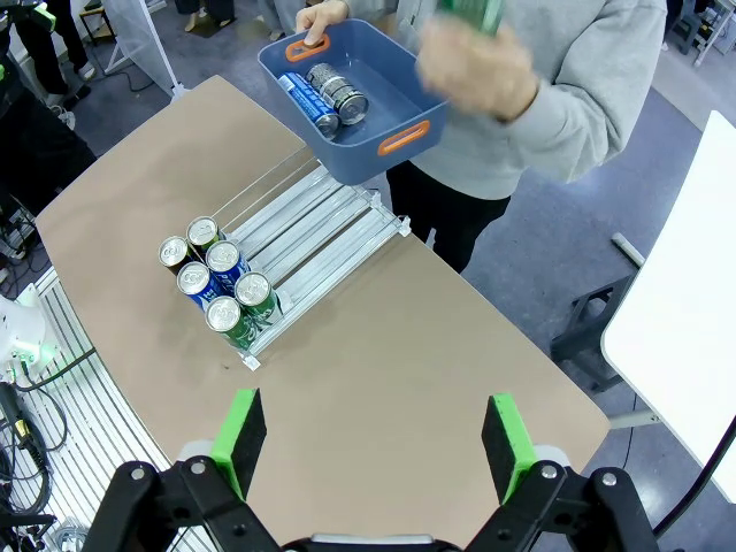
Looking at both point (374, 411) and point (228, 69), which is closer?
point (374, 411)

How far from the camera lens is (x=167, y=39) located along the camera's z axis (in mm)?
2268

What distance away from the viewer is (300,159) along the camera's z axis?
0.82 m

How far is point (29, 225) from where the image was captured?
1588 mm

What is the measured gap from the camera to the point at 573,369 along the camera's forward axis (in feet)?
5.25

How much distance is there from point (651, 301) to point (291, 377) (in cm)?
74.4

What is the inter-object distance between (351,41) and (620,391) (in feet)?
5.71

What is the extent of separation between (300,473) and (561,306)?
146.1 centimetres

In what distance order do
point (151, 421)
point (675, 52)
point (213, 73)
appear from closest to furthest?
point (151, 421) → point (213, 73) → point (675, 52)

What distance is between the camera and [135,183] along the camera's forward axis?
0.80 metres

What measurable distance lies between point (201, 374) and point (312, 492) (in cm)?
27.2

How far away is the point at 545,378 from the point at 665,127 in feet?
8.48

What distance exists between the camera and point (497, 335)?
0.70 metres

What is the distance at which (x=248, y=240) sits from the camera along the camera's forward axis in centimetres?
74.5

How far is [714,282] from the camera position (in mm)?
764

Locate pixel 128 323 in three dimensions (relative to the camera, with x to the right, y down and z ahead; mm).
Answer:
(-450, 72, 689)

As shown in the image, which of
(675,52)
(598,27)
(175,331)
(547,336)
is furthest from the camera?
(675,52)

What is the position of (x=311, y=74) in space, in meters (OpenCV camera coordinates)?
(-0.090, -0.338, 0.601)

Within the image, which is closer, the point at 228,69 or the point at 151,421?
the point at 151,421

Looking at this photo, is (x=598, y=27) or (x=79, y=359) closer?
(x=598, y=27)

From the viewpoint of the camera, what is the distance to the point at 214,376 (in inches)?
26.06

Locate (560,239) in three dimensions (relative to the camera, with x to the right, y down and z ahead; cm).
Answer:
(91.1, -21.4, 180.0)

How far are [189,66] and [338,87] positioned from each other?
7.103ft
